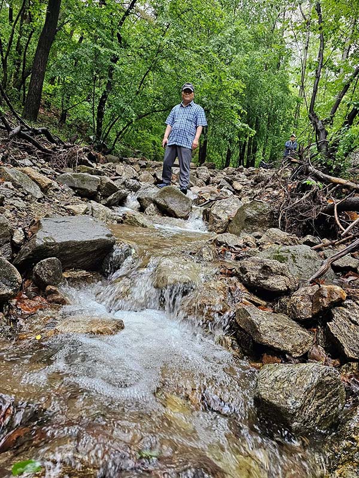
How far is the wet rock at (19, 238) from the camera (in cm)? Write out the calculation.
Opposite edges: (21, 228), (16, 246)
Actual size ≈ 21.2 cm
Apparent size = sqrt((21 - 16)^2 + (246 - 228)^2) = 19 px
Focal length ≈ 290 px
Depth = focal length * actual size / apparent size = 290 * 21.2 / 19 = 323.6 cm
